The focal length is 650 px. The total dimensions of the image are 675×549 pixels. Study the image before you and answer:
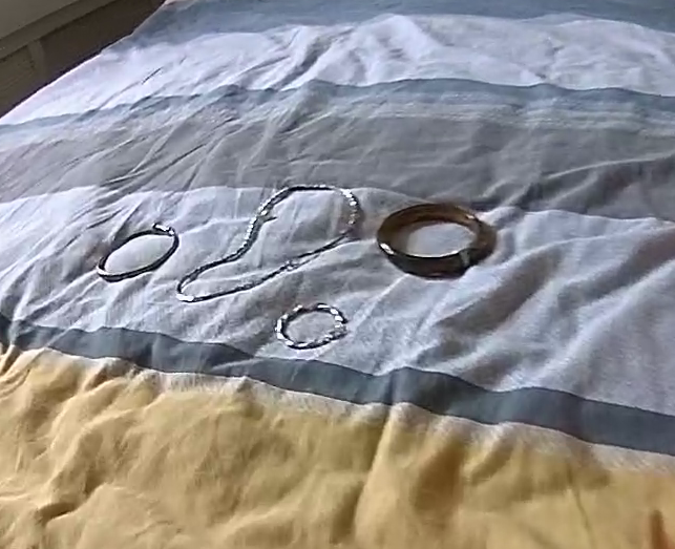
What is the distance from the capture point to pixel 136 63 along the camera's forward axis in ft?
3.650

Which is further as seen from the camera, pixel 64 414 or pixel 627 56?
pixel 627 56

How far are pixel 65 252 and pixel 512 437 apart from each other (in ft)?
1.334

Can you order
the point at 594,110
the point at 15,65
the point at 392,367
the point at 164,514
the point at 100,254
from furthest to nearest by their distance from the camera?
the point at 15,65, the point at 594,110, the point at 100,254, the point at 392,367, the point at 164,514

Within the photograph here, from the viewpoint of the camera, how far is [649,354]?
0.313m

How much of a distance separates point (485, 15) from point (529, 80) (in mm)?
342

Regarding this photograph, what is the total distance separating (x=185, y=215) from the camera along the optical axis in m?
0.535

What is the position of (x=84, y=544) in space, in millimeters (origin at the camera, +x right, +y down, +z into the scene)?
(-122, 120, 269)

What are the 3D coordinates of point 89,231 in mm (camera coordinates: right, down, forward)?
(-218, -46, 547)

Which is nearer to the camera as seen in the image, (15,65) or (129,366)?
(129,366)

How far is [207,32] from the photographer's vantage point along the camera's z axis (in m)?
1.207

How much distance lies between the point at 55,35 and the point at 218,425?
190.2cm

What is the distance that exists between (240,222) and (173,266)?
0.064m

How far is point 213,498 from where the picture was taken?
296 mm

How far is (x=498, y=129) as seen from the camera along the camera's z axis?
22.40 inches

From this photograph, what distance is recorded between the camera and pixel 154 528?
0.277 metres

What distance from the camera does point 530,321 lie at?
0.353 metres

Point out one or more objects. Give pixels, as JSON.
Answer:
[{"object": "small beaded bracelet", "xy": [310, 325]}, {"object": "silver chain necklace", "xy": [268, 244]}, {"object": "thin silver bangle", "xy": [138, 255]}, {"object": "dark brown bangle", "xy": [438, 237]}]
